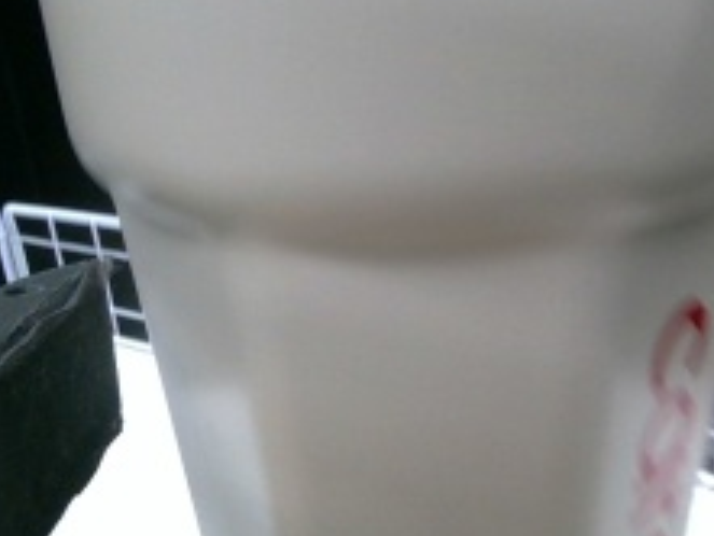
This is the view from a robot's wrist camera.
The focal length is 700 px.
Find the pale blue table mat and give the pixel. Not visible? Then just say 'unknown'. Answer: unknown
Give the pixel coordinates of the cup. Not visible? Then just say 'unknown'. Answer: (428, 253)
